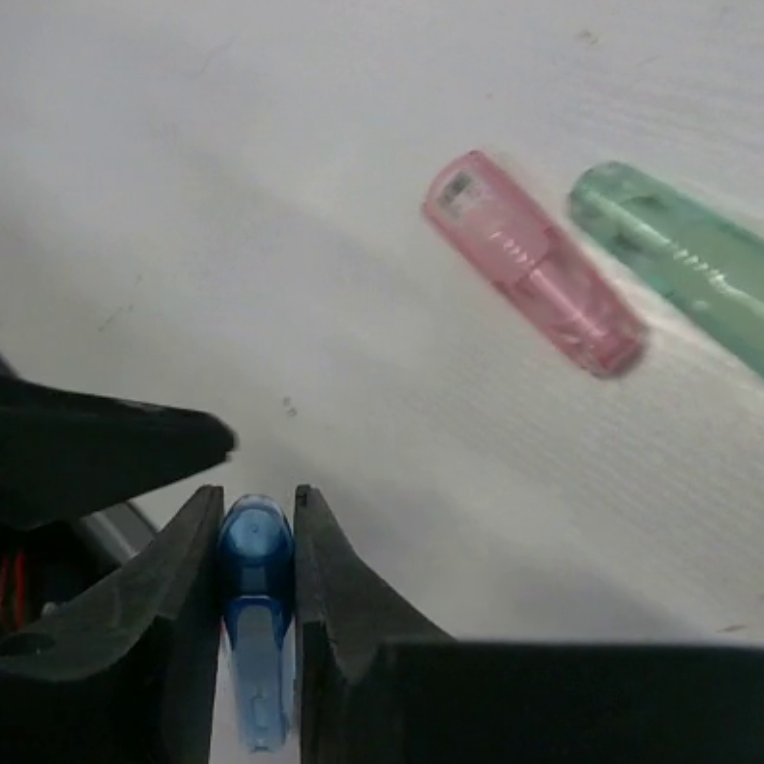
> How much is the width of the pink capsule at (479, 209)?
roughly 0.9in
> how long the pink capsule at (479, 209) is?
roughly 3.4in
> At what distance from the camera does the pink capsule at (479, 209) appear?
roughly 9.3in
